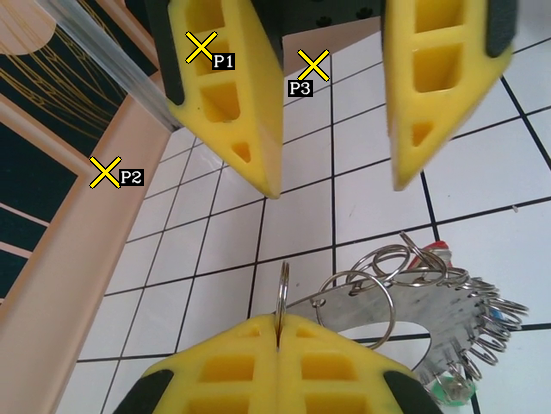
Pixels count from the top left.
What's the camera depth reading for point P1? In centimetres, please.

I'd say 9.1 centimeters.

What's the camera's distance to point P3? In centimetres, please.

Looks like 60.6 centimeters.

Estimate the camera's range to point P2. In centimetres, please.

65.8 centimeters from the camera.

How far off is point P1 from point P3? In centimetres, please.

Just about 56.4 centimeters.

